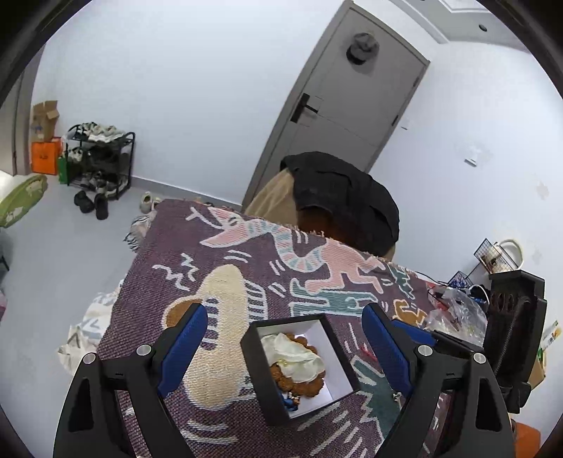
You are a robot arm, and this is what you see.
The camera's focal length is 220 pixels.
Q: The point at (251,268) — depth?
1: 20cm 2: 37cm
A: 2
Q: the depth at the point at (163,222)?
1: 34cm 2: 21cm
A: 1
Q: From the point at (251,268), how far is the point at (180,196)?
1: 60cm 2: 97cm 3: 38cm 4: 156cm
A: 4
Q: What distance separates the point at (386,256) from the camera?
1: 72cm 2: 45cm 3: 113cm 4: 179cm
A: 1
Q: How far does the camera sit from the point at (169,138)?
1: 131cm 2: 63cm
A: 1
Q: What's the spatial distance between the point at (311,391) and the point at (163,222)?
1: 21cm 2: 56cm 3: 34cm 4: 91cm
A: 3
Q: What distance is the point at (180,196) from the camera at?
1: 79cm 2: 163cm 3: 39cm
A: 2
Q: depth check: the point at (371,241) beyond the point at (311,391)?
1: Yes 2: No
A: 1
